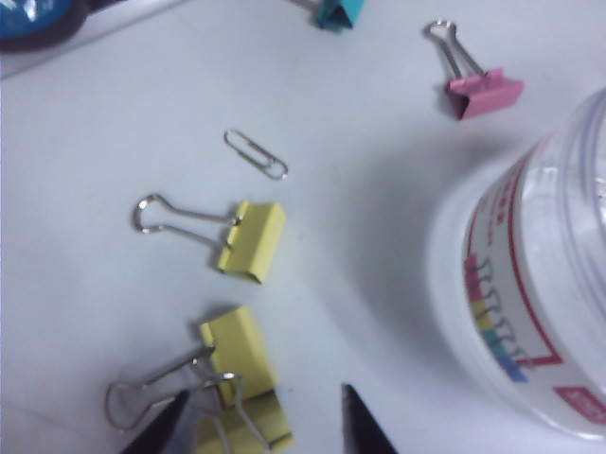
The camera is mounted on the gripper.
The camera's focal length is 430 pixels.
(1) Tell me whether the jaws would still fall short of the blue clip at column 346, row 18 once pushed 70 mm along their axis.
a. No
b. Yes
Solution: b
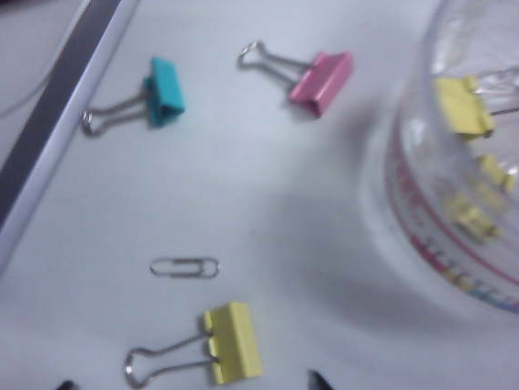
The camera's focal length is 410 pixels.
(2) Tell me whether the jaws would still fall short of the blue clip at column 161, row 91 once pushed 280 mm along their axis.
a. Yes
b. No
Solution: b
